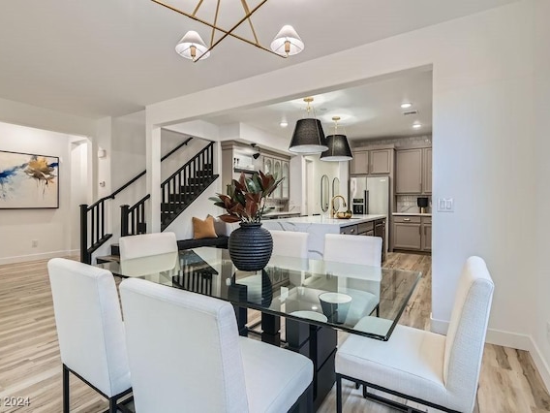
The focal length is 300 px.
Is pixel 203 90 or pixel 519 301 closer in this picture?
pixel 519 301

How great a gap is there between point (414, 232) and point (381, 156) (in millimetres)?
1897

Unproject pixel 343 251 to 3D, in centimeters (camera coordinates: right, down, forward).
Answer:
(58, 38, 256)

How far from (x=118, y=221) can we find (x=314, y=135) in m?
3.85

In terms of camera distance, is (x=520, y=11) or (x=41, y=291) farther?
(x=41, y=291)

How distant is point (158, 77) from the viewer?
3656mm

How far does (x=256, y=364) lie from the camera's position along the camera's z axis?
1.27m

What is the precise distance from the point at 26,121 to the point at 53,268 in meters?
4.70

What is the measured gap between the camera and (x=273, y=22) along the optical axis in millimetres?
2545

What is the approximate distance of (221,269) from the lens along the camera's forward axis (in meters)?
2.24

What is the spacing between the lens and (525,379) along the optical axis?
6.13 ft

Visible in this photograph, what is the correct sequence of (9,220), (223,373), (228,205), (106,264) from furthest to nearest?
(9,220)
(106,264)
(228,205)
(223,373)

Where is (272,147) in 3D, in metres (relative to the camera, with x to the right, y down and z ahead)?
(-0.05, -1.34, 6.97)

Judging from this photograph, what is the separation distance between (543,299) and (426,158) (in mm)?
5415

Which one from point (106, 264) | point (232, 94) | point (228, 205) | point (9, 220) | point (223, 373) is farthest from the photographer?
point (9, 220)

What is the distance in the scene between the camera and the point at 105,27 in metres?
2.65

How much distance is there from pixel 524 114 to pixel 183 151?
5.78m

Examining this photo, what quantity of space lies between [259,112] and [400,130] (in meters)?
3.25

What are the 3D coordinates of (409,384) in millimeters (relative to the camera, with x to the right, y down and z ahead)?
(550, 727, 1229)

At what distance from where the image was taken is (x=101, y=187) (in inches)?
222

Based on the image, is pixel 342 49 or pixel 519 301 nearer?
pixel 519 301

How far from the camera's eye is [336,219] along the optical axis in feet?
15.3

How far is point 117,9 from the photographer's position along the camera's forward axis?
7.84 ft
